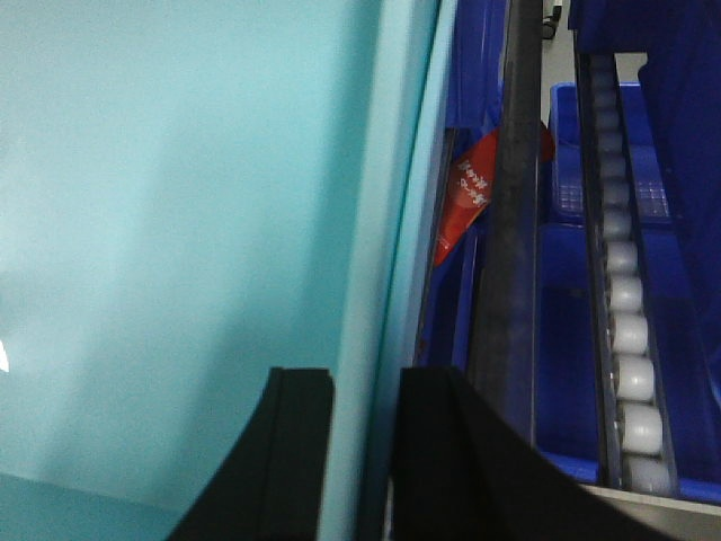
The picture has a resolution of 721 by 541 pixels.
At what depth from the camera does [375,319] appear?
4.57 inches

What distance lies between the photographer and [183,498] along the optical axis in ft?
0.657

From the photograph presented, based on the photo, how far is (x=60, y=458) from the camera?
20.7 cm

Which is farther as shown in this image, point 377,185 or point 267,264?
point 267,264

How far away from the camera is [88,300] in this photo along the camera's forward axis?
0.203 m

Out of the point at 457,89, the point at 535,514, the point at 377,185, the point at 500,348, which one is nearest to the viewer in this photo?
the point at 535,514

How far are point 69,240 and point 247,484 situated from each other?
16.0 centimetres

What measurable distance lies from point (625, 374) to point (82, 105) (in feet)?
1.169

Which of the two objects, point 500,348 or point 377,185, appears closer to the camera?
point 377,185

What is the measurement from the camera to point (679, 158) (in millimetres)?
470

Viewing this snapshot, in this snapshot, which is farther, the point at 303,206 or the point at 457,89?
the point at 457,89

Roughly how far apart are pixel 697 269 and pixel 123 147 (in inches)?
15.40

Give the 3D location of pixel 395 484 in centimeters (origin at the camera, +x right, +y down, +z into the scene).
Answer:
(0.6, 3.6, 8.9)

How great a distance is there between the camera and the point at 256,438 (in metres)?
0.086

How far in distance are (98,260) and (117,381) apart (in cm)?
4.4

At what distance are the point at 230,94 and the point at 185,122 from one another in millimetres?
18

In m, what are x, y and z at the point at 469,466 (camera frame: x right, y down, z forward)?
(0.016, 0.031, 0.083)

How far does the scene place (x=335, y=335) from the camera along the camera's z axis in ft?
0.684

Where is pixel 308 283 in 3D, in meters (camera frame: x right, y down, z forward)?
(-0.018, 0.010, 0.191)

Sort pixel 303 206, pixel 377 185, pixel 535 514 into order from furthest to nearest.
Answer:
pixel 303 206
pixel 377 185
pixel 535 514

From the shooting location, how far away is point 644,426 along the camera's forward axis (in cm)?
34.9

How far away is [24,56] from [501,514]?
24.5 centimetres

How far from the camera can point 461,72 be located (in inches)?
22.04
